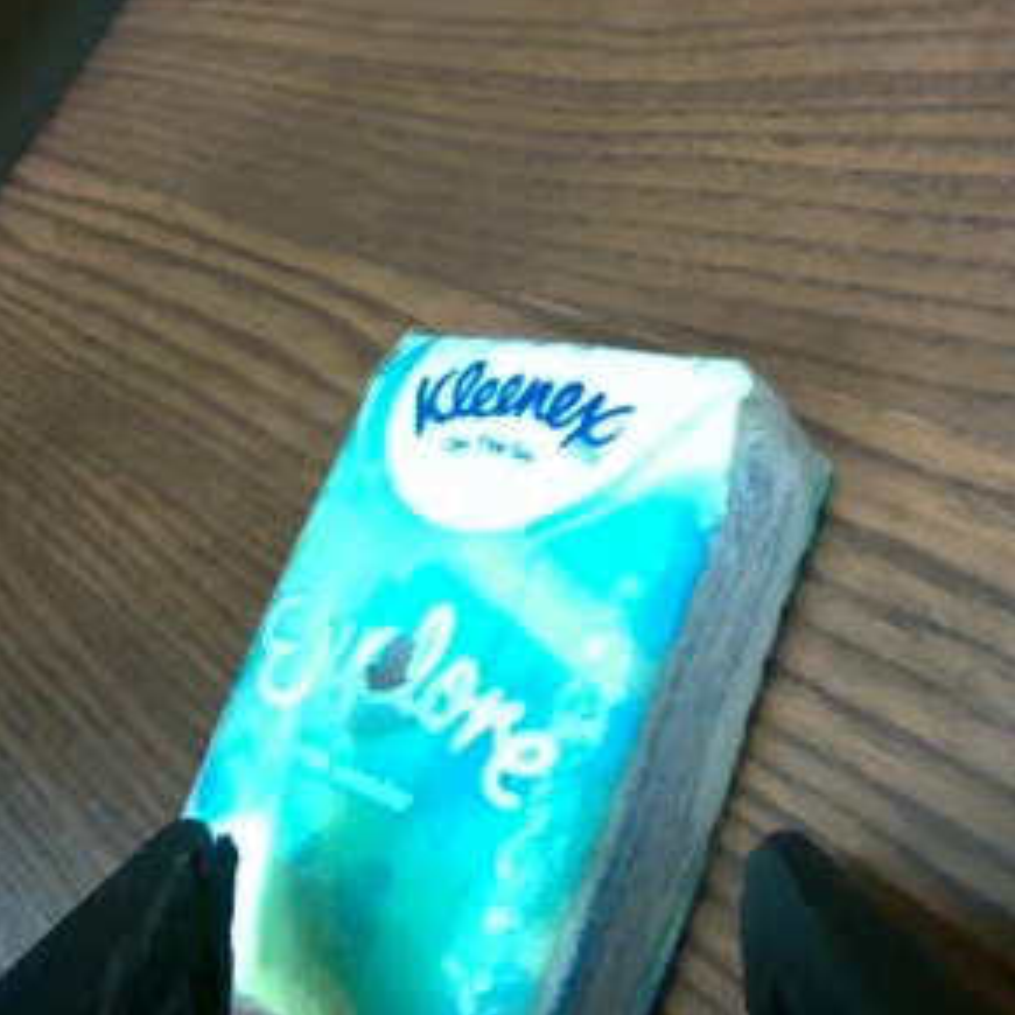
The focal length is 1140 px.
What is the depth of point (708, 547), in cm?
10.6
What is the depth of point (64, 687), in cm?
18.6
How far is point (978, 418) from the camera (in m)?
0.123
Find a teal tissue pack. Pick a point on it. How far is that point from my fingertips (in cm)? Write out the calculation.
Where the fingertips would meet: at (513, 884), depth ≈ 9.5 cm
Teal tissue pack: at (474, 750), depth ≈ 10.4 cm
Ahead = object depth − fingertip depth = 10.4 − 9.5 = 0.9 cm
Right of the fingertips ≈ -0.4 cm
Down from the fingertips ≈ -0.9 cm
Straight-line distance = √(ahead² + right² + down²) = √(0.9² + (-0.4)² + (-0.9)²) = 1.3 cm
